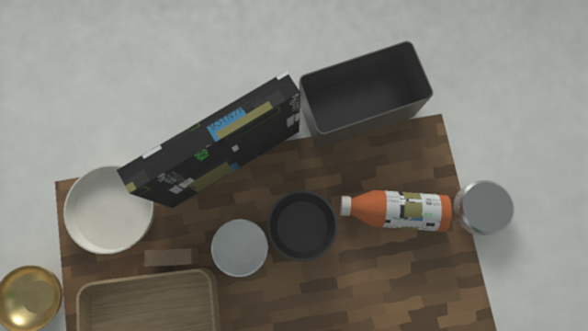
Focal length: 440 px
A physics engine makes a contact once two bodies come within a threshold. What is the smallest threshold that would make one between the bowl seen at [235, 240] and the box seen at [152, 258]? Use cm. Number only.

2.7

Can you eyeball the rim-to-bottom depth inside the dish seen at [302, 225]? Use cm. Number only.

3.9

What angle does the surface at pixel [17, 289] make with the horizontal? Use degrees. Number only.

32

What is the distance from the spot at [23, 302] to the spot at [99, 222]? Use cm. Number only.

16.4

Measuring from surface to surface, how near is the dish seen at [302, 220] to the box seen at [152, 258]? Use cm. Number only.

11.6

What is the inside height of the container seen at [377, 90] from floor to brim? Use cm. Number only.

9.1

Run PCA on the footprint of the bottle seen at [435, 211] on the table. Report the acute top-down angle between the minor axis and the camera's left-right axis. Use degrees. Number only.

84

